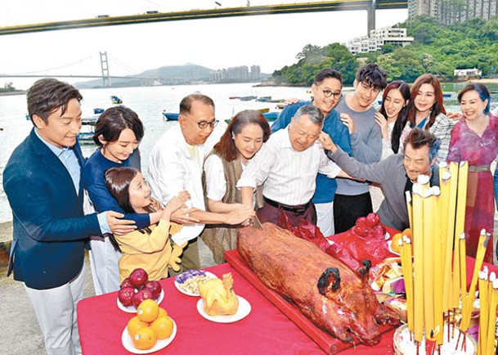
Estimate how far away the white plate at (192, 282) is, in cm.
154.0
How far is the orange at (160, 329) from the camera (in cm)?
124.6
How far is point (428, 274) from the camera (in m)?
0.739
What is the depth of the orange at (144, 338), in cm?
121.0
